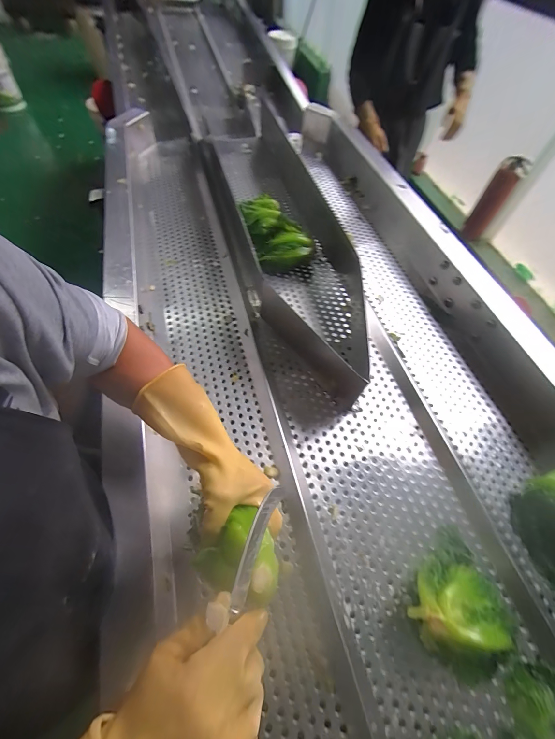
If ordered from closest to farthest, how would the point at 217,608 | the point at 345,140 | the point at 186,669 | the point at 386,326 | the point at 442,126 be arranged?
1. the point at 186,669
2. the point at 217,608
3. the point at 386,326
4. the point at 345,140
5. the point at 442,126

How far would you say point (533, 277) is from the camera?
5.153 feet

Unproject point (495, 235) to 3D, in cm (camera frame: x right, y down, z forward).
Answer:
(118.5, -72.6, 164.2)

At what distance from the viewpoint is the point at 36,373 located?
26.8cm

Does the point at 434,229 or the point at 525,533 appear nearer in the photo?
the point at 525,533

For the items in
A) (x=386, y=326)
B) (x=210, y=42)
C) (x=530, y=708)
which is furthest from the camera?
(x=210, y=42)

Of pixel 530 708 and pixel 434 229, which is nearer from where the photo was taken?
pixel 530 708

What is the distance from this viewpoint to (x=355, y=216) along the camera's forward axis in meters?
1.02

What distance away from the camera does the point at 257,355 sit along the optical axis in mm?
717

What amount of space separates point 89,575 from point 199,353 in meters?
0.47

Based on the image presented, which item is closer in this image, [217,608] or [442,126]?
[217,608]

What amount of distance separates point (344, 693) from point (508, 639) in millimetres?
242

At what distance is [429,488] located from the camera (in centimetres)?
59.3

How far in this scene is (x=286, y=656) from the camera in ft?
1.47

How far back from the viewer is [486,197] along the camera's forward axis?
5.318 ft

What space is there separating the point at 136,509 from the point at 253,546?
0.31 m

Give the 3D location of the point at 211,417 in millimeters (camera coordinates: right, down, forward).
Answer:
(-86, 62, 396)

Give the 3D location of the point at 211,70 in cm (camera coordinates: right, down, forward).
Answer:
(-38.2, -172.0, 174.1)

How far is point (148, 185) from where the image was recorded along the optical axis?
1.11 m

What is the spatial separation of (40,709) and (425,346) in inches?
33.55

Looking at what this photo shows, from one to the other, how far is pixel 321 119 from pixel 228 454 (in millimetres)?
1378

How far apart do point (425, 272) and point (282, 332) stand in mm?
486

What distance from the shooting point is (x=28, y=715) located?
26.0 cm
